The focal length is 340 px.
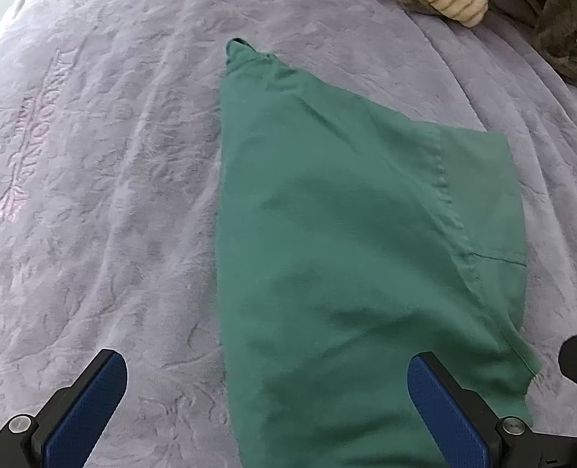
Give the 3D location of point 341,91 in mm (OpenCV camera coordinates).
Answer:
(47, -125, 276)

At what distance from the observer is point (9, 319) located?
244 mm

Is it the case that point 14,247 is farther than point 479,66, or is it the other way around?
point 479,66

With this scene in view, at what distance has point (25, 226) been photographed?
0.910 feet

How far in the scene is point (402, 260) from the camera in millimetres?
234

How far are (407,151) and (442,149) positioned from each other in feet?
0.11

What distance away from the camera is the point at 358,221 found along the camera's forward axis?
234 millimetres

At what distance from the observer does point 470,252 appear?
23.5cm

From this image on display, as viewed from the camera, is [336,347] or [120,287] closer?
[336,347]

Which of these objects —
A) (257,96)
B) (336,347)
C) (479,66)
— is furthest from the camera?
(479,66)

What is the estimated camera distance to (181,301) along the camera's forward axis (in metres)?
0.26

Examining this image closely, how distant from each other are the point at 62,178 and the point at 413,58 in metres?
0.44

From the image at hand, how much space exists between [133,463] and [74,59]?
1.588ft

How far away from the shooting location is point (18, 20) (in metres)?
0.39

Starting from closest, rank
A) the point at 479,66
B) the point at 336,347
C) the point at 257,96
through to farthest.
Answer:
the point at 336,347 → the point at 257,96 → the point at 479,66

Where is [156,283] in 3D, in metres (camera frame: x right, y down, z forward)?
(-0.111, 0.041, 0.265)

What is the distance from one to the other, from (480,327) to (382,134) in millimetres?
174

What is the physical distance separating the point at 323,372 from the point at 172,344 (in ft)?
0.41

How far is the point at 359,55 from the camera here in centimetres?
36.0

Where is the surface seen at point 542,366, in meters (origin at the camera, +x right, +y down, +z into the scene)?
(0.264, 0.129, 0.252)

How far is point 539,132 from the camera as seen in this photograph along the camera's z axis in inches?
13.96

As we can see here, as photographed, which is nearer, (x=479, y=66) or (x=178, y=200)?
(x=178, y=200)

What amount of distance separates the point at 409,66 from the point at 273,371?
0.38m
